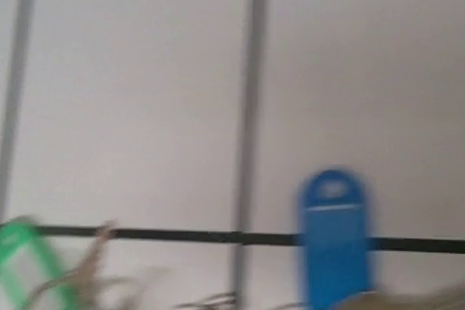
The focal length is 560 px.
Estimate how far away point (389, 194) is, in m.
0.169
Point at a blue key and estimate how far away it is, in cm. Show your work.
Location: (336, 241)
Edge pixels: (328, 170), (342, 300)
Size in the image = √((342 − 328)² + (300 − 170)²) = 131 px
True size ≈ 4.1 cm
Depth = focal length × true size / size in the image = 560 × 4.1 / 131 = 17.5 cm
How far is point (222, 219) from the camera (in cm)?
18.5
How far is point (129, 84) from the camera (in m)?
0.204
